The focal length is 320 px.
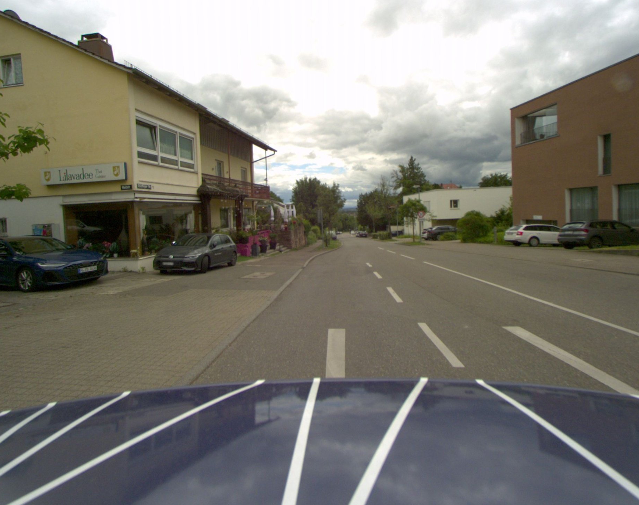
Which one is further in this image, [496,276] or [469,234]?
[469,234]

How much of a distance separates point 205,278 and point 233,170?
42.6ft

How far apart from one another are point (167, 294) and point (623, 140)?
25.4 meters

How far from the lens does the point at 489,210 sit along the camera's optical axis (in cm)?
4919

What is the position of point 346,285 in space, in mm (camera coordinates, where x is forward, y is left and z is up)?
(9263, -776, -902)

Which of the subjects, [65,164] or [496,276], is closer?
[496,276]

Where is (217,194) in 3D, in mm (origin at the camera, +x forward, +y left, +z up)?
(15511, 5086, 2905)

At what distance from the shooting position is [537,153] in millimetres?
24283

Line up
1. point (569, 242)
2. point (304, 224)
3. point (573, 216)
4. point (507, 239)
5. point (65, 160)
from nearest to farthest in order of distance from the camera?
point (65, 160) → point (569, 242) → point (507, 239) → point (573, 216) → point (304, 224)

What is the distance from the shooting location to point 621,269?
10.8m

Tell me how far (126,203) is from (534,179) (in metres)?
27.9

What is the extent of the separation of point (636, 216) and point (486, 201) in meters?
31.6

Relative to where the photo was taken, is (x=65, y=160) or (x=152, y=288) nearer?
(x=152, y=288)

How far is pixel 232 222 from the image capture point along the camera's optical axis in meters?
21.8

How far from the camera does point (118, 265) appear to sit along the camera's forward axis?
11.5 metres

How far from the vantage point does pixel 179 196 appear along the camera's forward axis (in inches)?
530

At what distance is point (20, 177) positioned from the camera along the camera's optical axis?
11.7 metres

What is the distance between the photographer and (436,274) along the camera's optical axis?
35.5 feet

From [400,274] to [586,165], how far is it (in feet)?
62.6

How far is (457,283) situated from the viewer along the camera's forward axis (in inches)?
357

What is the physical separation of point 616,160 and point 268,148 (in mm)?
22293

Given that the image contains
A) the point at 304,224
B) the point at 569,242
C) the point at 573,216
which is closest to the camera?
the point at 569,242

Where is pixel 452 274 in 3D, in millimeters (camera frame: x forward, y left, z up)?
(10557, -4352, -692)
